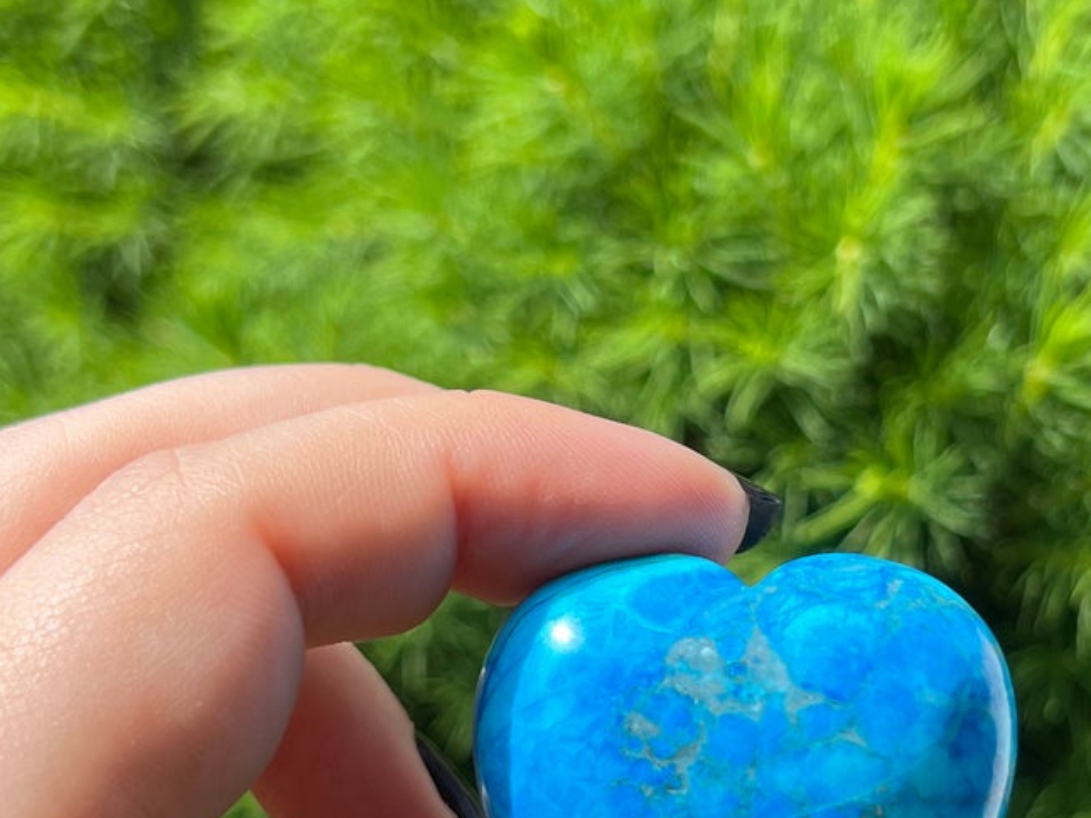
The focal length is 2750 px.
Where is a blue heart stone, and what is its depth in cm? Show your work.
Position in the image: (747, 783)
Edges: (474, 758), (1000, 815)
Span in the image = sqrt((1000 - 474)^2 + (815 - 758)^2) = 529 px
Physical span ≈ 4.1 cm
Depth = focal length * physical span / span in the image = 2750 * 4.1 / 529 = 21.3 cm
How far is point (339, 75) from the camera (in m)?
0.282
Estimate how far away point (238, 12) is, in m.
0.293
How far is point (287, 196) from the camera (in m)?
0.288
